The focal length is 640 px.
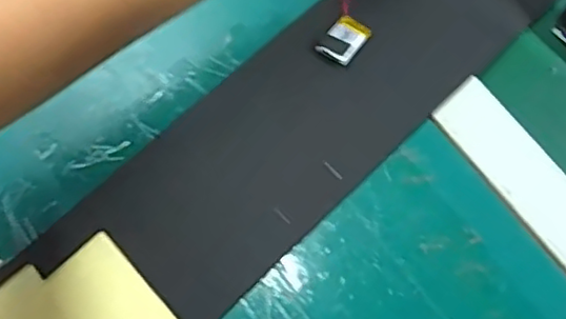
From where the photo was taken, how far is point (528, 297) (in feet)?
1.173

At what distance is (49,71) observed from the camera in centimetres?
32.6

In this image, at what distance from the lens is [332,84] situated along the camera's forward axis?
405 mm

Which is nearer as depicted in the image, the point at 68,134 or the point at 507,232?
the point at 507,232

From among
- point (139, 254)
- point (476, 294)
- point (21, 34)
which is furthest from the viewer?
point (139, 254)

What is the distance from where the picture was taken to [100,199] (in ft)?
1.340

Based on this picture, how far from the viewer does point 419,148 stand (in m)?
0.391

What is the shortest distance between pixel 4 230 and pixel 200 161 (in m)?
0.118

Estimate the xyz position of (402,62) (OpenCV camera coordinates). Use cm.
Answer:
(7.7, -6.2, 40.2)

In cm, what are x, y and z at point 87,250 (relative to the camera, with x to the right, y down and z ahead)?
(-11.0, 5.1, 40.4)

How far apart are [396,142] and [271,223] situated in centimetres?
8.9

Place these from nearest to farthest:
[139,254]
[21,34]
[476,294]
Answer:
[21,34] → [476,294] → [139,254]

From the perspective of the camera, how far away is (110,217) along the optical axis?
1.332 feet

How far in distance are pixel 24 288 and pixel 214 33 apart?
185 millimetres

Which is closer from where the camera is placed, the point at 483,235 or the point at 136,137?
the point at 483,235

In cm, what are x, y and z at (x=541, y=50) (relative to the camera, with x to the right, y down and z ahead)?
(17.2, -7.2, 40.2)

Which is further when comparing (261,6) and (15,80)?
(261,6)

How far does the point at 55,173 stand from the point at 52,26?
0.134m

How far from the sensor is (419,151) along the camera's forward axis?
0.391 meters

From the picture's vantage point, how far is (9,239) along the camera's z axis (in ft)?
1.355

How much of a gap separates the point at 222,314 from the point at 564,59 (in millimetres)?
267

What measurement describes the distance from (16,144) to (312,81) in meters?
0.185

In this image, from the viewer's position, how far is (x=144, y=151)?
415 mm
